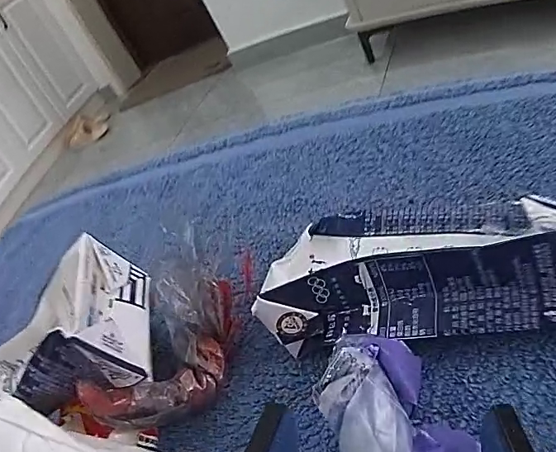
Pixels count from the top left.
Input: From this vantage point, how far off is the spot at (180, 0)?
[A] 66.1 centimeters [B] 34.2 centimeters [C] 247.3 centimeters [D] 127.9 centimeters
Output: [C]
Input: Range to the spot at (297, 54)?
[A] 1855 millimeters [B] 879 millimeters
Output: [A]
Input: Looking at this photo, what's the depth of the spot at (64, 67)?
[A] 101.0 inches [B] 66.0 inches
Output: [A]
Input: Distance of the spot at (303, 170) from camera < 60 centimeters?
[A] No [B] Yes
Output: [B]
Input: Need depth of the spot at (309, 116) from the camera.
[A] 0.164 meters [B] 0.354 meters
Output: [B]
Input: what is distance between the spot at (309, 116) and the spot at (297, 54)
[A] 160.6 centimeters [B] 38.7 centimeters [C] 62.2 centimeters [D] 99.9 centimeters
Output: [A]
